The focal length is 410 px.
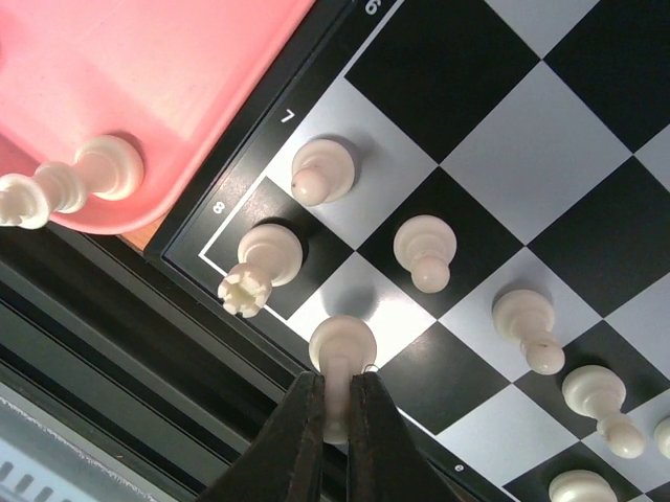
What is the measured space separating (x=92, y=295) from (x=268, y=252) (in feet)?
0.349

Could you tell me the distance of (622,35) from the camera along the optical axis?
3.43 inches

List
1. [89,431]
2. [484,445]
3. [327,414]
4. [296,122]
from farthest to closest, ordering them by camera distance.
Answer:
1. [89,431]
2. [484,445]
3. [296,122]
4. [327,414]

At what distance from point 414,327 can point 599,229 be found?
5.5 centimetres

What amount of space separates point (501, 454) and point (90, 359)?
0.162 metres

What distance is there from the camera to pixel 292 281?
0.120 m

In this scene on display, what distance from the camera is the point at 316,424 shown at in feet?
0.244

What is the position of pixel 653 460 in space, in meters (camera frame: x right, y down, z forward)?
(0.100, 0.066, 0.128)

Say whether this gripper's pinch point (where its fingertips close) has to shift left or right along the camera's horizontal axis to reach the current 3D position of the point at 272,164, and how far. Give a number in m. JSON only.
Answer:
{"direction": "left", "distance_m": 0.018}

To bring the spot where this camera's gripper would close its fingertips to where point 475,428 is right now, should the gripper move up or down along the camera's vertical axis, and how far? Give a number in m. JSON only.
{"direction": "down", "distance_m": 0.024}

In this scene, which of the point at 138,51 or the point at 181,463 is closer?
the point at 138,51

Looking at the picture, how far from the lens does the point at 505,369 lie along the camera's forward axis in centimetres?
12.2

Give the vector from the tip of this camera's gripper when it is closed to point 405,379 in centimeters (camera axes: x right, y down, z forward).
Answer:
(2.1, 0.6, 3.2)

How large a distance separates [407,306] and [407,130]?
49mm

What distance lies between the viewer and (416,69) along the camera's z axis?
3.74 inches

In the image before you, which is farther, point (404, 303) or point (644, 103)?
point (404, 303)

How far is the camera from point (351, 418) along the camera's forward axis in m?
0.081

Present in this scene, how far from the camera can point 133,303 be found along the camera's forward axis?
17.6cm

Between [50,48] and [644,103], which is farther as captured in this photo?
[50,48]

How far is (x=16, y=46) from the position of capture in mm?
118

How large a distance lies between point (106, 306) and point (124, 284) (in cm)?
1.1

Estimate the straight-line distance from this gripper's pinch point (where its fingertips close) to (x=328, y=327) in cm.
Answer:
1.7

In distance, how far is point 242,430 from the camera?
0.573 ft

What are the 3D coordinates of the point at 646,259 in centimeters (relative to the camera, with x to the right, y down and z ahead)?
(8.0, 0.2, 10.4)

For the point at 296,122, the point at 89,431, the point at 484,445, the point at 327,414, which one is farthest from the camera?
the point at 89,431

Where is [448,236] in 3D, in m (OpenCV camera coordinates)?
(0.028, -0.003, 0.103)

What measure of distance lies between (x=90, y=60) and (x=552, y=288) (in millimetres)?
144
